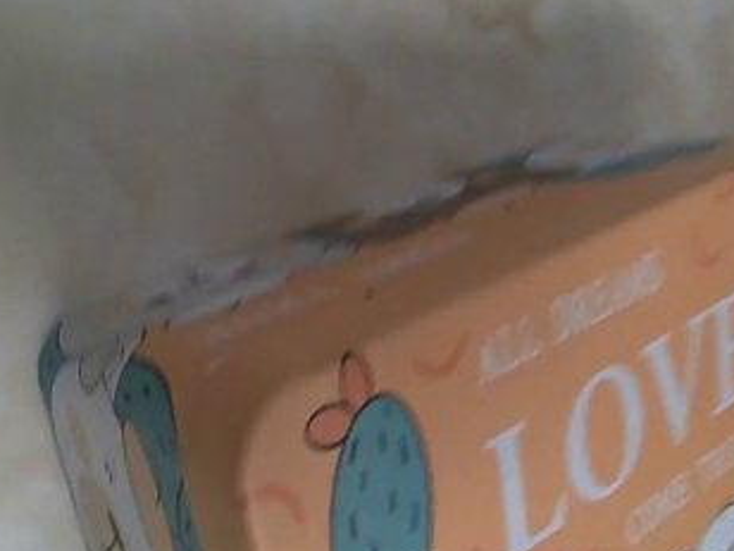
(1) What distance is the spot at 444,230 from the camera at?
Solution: 0.187 m.
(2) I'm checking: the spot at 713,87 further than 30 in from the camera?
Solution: No.
